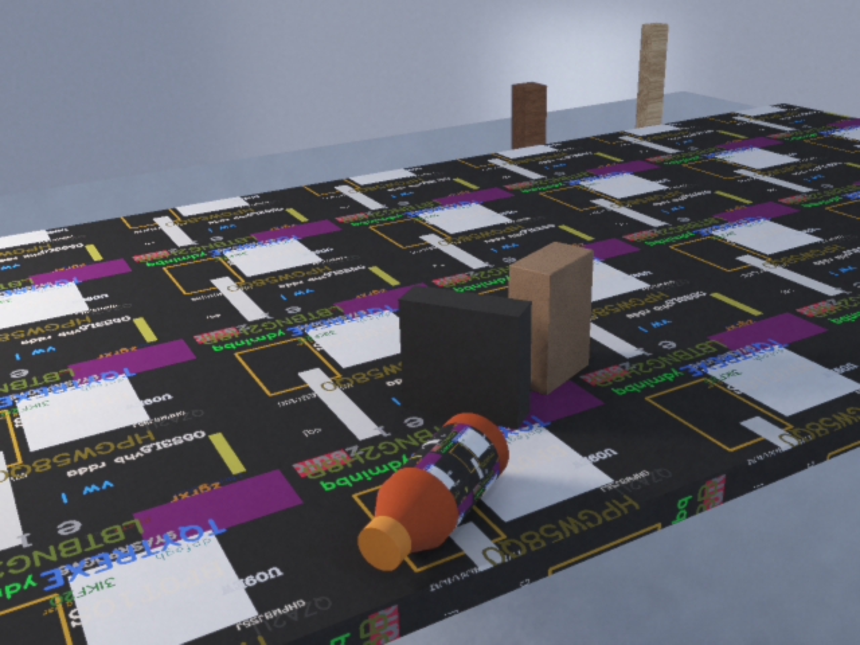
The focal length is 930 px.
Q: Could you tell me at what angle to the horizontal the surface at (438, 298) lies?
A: 2°
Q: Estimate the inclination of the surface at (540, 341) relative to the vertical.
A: 0°
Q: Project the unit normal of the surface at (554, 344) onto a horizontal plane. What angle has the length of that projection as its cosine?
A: 0°
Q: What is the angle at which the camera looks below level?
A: 24°
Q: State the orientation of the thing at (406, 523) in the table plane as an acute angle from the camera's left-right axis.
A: 61°
